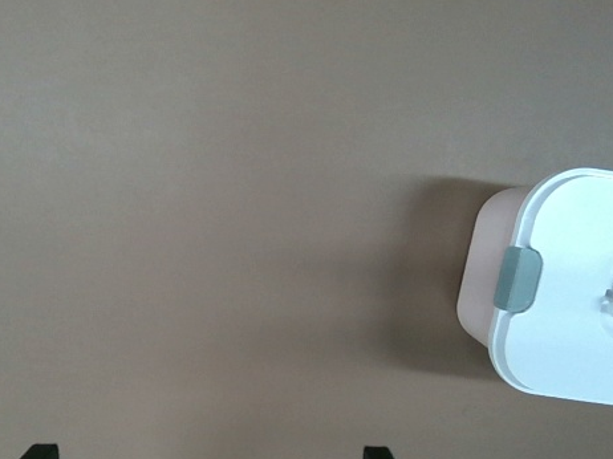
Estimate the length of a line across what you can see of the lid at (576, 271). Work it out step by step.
Actual span: about 24.1 cm
Edge pixels: (576, 170), (576, 398)
Apparent span = 398 - 170 = 228 px
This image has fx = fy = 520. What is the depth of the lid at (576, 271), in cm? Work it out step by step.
Depth = focal length * actual span / apparent span = 520 * 24.1 / 228 = 55.0 cm
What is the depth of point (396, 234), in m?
0.657
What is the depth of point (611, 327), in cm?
53.4
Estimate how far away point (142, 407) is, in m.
0.677
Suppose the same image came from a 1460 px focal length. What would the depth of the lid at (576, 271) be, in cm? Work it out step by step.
Depth = focal length * actual span / apparent span = 1460 * 24.1 / 228 = 154.3 cm
